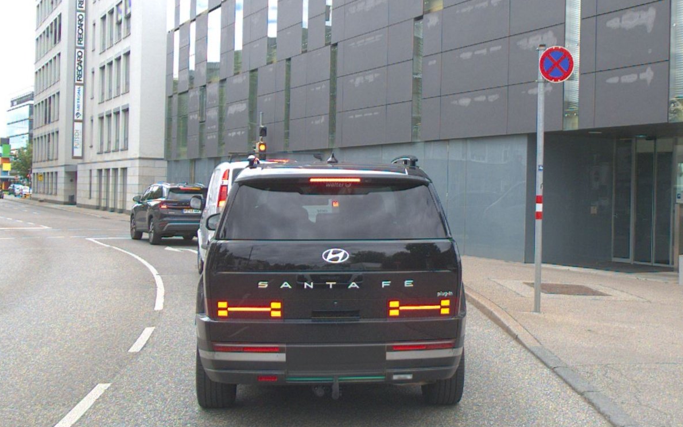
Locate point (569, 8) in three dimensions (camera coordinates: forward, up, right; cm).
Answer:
(1914, 408, 477)

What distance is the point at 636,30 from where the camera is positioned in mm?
17204

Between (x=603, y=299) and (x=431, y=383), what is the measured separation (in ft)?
24.1

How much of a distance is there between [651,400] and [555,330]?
10.3 feet

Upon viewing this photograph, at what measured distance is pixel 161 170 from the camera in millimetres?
55583

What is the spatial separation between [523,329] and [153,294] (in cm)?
622

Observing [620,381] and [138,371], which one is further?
[138,371]

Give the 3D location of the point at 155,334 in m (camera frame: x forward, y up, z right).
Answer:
(10.16, -1.25, -2.02)

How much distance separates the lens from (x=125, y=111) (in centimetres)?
5971

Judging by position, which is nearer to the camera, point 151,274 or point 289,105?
point 151,274

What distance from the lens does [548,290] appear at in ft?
44.1

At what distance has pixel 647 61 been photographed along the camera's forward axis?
17.0 metres

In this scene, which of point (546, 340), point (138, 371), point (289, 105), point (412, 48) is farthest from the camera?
point (289, 105)

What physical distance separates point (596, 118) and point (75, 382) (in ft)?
43.4

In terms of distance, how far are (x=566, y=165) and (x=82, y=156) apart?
57.1m

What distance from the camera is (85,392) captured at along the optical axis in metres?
7.26

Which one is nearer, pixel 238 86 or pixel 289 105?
pixel 289 105

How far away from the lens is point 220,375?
19.6 ft

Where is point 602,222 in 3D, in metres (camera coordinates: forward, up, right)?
(21.40, -0.19, 6.07)

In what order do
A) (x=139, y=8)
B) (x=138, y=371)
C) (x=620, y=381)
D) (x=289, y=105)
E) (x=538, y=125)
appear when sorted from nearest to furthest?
(x=620, y=381)
(x=138, y=371)
(x=538, y=125)
(x=289, y=105)
(x=139, y=8)

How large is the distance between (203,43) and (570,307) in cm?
3431

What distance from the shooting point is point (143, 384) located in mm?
7560

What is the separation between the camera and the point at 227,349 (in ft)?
19.3
